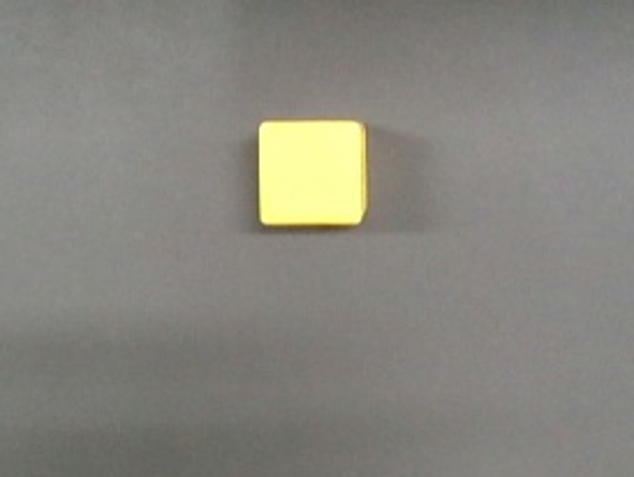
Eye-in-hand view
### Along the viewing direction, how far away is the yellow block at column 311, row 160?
43.7 cm.

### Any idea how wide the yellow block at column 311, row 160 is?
5.2 cm.

